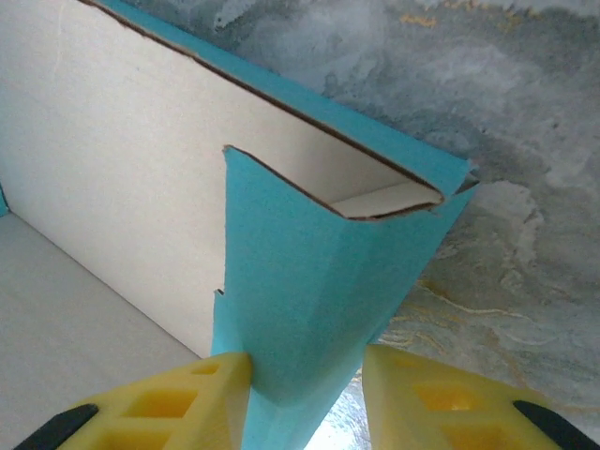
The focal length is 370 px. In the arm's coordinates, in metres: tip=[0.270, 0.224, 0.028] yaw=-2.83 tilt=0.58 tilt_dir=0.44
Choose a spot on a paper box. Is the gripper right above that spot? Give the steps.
Paper box: pixel (308, 281)
Spot straight below the gripper: (305, 364)
Gap right in the image ≈ 0.008 m
Gap up in the image ≈ 0.036 m
Image right, in the arm's axes = (cos(yaw), sin(yaw)) = (cos(-2.83), sin(-2.83)) = (-0.952, -0.307)
Image up, in the arm's axes = (-sin(yaw), cos(yaw)) = (0.307, -0.952)
Move = gap right * image right + gap up * image up = 0.008 * (-0.952, -0.307) + 0.036 * (0.307, -0.952) = (0.003, -0.037) m
Target = tip + move = (0.270, 0.224) + (0.003, -0.037) = (0.273, 0.187) m
Length of the move = sqrt(0.003^2 + (-0.037)^2) = 0.037 m
Lined up (within 0.02 m)? 0.037 >= 0.02, so no
